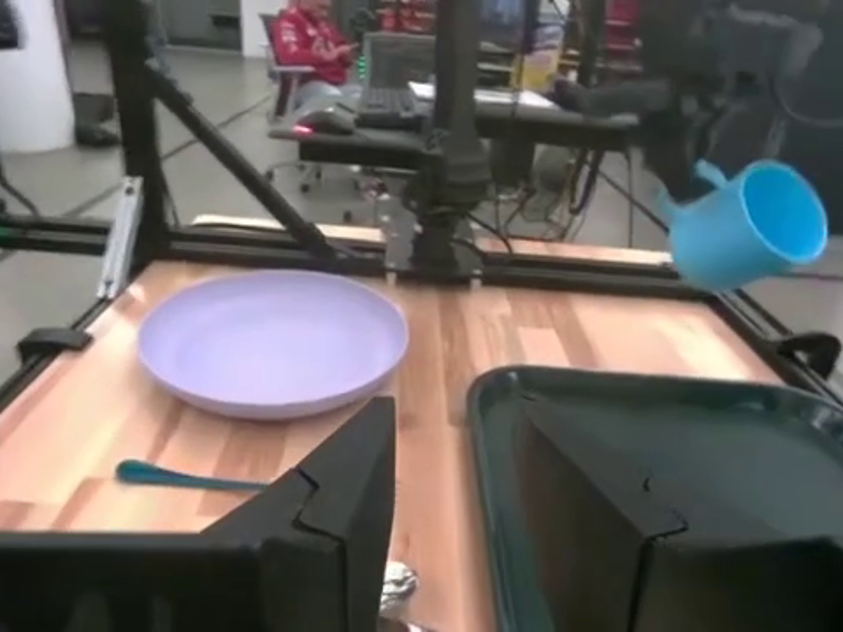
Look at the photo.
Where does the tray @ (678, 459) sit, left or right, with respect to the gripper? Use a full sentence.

To grasp the tray @ (678, 459), the jaws have to slide right.

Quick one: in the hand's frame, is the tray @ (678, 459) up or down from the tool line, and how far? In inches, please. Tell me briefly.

Move 8.5 inches down.

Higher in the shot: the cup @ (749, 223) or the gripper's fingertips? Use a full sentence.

In the shot, the cup @ (749, 223) appears higher than the gripper's fingertips.

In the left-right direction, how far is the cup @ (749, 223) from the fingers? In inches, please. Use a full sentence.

The side-to-side move that centers the gripper on the cup @ (749, 223) is 9.3 inches right.

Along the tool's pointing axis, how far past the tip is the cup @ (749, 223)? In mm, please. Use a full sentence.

The fingertips would come level with the cup @ (749, 223) after a forward move of 304 millimetres.

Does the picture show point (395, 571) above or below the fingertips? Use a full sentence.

In the picture, point (395, 571) is below the fingertips.

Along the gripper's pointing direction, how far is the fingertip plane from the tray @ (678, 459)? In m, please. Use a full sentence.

To be level with the tray @ (678, 459), the gripper must still advance 0.301 metres.

